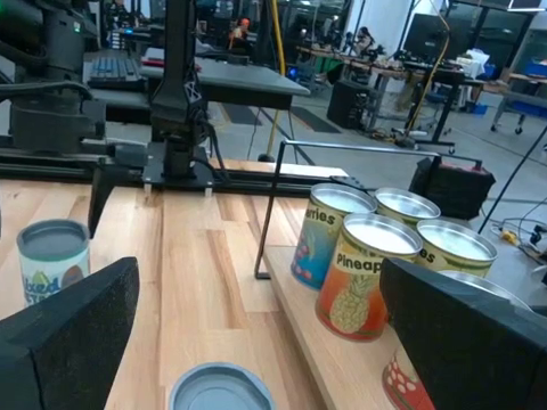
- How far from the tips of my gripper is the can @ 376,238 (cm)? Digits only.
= 23.0
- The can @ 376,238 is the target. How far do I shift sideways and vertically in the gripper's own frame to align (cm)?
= 11.2 to the right; 7.9 down
